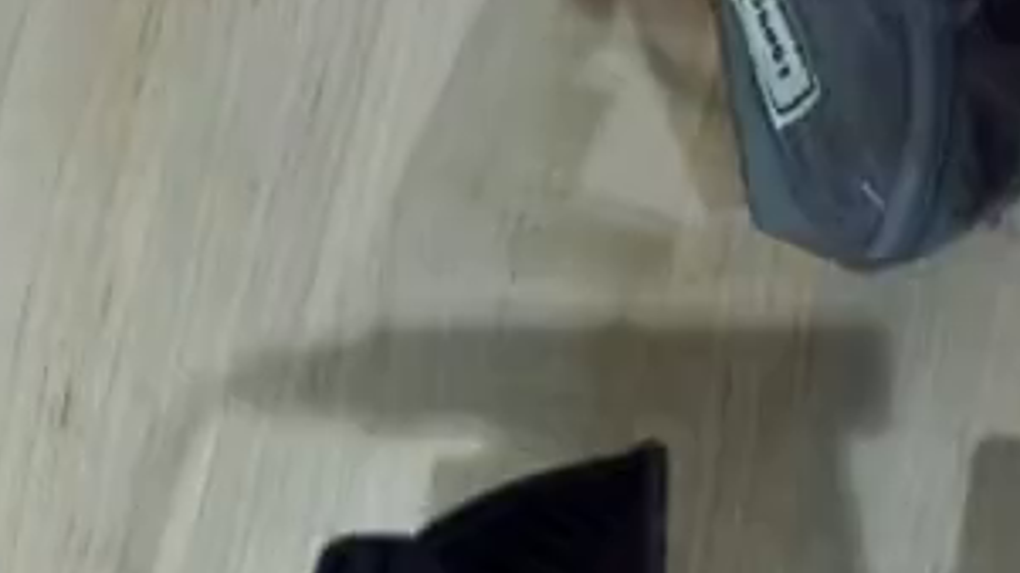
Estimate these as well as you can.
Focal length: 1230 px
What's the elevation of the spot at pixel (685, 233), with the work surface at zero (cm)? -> 0.0 cm
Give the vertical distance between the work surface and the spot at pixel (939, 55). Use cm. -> 8.8 cm
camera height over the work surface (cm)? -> 33.7 cm
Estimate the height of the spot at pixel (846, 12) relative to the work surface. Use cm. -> 7.5 cm
